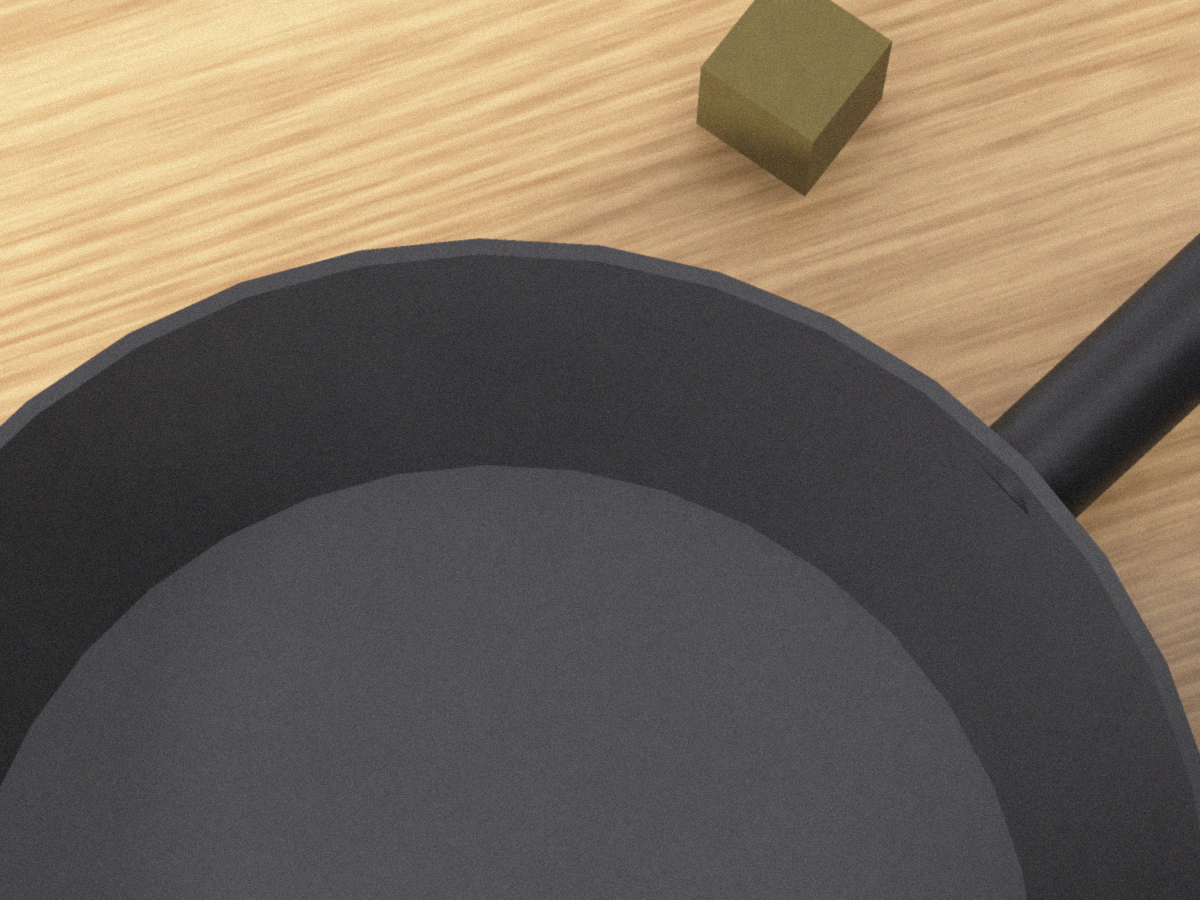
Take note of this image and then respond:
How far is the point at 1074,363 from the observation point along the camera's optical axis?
2.267 ft

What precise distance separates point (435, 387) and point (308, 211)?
0.053m

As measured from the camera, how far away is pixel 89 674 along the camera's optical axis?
71.3 cm

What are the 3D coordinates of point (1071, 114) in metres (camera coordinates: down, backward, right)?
(-0.063, -0.756, 0.088)

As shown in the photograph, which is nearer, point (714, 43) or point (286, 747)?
point (286, 747)

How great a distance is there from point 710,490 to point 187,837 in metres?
0.111

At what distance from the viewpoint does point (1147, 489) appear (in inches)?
28.79

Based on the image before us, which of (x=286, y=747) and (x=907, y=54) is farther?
(x=907, y=54)

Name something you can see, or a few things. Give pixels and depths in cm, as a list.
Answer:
- cube (793, 86): 73.0 cm

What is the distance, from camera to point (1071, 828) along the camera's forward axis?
0.692 m

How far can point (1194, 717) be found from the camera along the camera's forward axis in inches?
28.23

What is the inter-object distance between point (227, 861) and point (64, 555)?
0.060 metres

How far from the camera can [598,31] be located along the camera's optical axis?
0.760m

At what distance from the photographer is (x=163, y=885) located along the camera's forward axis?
701 mm

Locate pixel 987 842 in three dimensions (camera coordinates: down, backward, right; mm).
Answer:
(68, -705, 67)

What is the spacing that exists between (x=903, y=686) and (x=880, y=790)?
0.019m

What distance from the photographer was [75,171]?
0.750m
